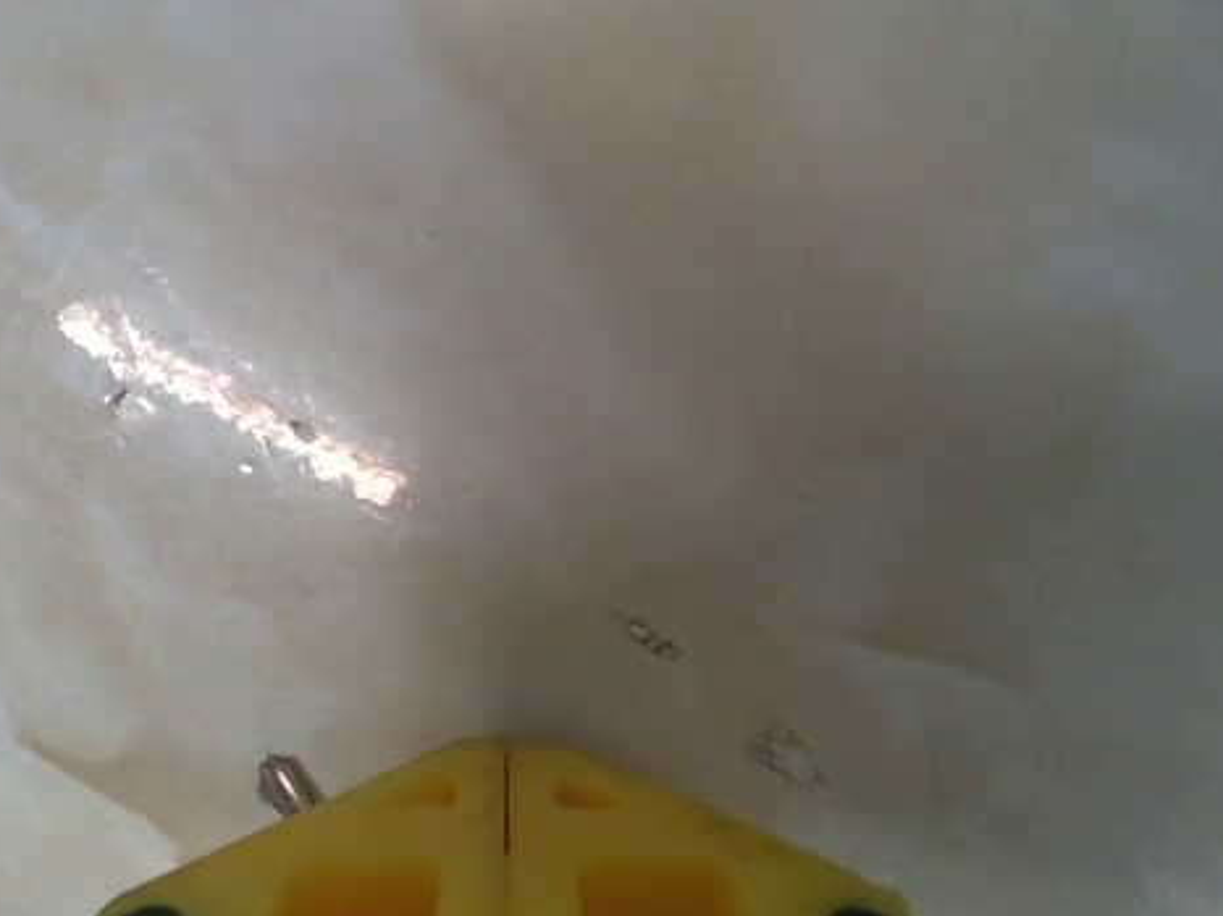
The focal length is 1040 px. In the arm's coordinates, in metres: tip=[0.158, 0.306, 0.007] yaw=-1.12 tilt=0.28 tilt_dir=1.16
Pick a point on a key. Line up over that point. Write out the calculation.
Key: at (287, 783)
Going straight down, the gripper lands at: (513, 789)
Error right in the image ≈ -0.022 m
Error up in the image ≈ -0.002 m
Image right, in the arm's axes = (cos(yaw), sin(yaw)) = (cos(-1.12), sin(-1.12)) = (0.436, -0.900)
Image up, in the arm's axes = (-sin(yaw), cos(yaw)) = (0.900, 0.436)
Move = error right × image right + error up × image up = -0.022 × (0.436, -0.900) + (-0.002) × (0.900, 0.436) = (-0.011, 0.019) m
New position = tip + move = (0.158, 0.306) + (-0.011, 0.019) = (0.147, 0.325) m
Length of the move = √((-0.011)² + 0.019²) = 0.022 m
Lined up to begin with (within 0.02 m)? 0.022 ≥ 0.02, so no
